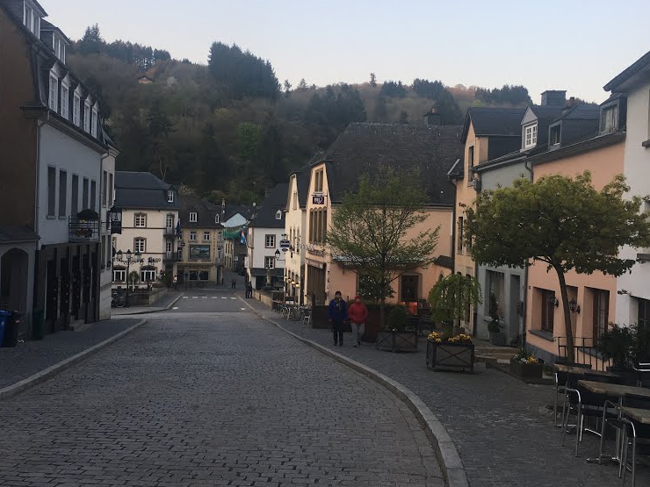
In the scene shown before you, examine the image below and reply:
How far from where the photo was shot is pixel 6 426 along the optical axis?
33.0 feet

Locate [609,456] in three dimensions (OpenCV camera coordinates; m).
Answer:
(3.09, 2.32, 8.82)

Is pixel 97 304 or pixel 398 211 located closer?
pixel 398 211

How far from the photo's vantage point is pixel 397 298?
140ft

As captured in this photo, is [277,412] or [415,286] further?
[415,286]

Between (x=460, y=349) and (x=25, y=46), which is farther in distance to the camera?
(x=25, y=46)

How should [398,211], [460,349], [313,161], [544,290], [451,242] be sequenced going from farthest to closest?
1. [313,161]
2. [451,242]
3. [398,211]
4. [544,290]
5. [460,349]

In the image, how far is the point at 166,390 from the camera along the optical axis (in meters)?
13.8

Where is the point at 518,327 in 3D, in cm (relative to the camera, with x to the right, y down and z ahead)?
(620, 270, 2585)

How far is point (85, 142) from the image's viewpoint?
30.4m

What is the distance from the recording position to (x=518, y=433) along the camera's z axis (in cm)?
1033

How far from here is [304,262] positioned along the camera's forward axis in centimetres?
5331

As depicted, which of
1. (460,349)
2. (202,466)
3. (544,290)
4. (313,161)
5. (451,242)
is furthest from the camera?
(313,161)

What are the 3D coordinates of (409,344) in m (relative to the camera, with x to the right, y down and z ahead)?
(2.41, 2.88, 22.85)

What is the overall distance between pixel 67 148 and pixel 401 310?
12917 mm

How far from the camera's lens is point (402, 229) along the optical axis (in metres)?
29.5

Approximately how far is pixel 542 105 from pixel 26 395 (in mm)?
20996

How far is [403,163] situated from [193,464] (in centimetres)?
3825

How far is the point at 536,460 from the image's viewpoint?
8.80 m

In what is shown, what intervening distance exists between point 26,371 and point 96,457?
7.35 meters

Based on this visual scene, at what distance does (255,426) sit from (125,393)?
369 cm

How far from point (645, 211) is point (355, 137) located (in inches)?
1320

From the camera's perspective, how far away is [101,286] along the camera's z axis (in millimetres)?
38162
